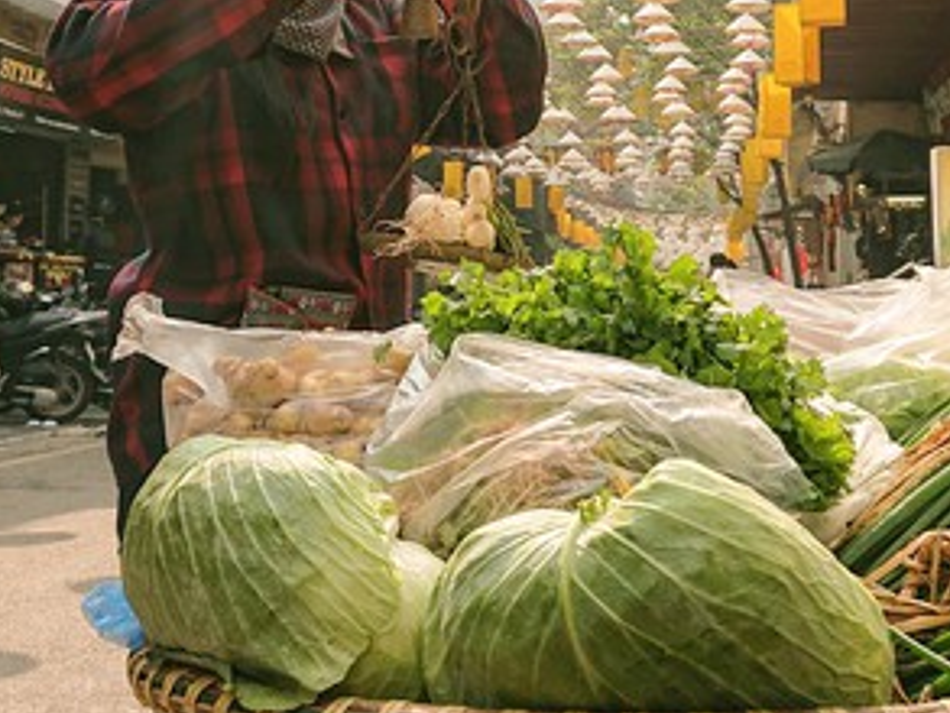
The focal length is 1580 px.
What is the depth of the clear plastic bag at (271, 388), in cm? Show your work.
Edges: (116, 341), (425, 375)
Physical size ≈ 35.0 cm
Size in the image = √((425 - 116)² + (375 - 341)²) = 311 px
Distance = focal length × physical size / size in the image = 1580 × 35.0 / 311 = 177.8 cm
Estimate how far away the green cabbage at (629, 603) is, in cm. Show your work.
Edges: (420, 632), (891, 632)
Physical size ≈ 34.7 cm
Size in the image = 891 - 420 = 471 px
Distance = focal length × physical size / size in the image = 1580 × 34.7 / 471 = 116.4 cm
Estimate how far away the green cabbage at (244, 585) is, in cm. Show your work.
Edges: (121, 575), (400, 575)
Physical size ≈ 23.3 cm
Size in the image = 400 - 121 = 279 px
Distance = focal length × physical size / size in the image = 1580 × 23.3 / 279 = 131.9 cm
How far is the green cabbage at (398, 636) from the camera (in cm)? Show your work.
Edges: (427, 549), (371, 699)
Physical size ≈ 13.3 cm
Size in the image = √((427 - 371)² + (699 - 549)²) = 160 px
Distance = focal length × physical size / size in the image = 1580 × 13.3 / 160 = 131.3 cm
